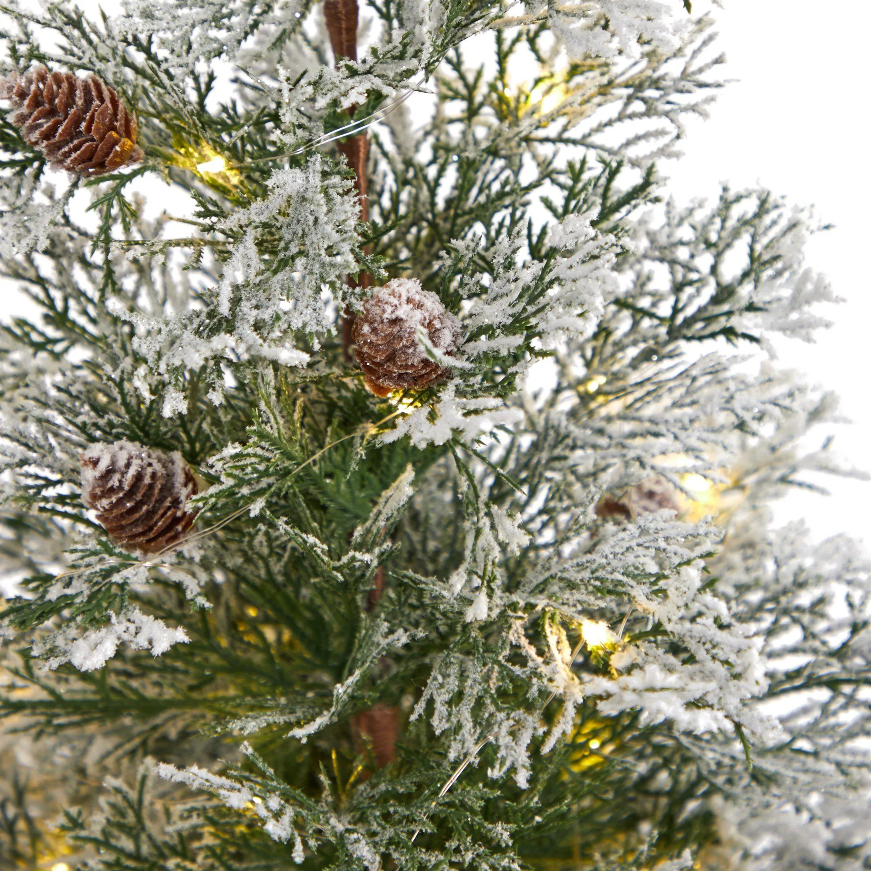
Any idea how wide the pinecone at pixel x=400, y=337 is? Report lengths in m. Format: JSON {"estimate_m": 0.031}
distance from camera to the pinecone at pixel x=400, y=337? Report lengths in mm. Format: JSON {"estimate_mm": 358}
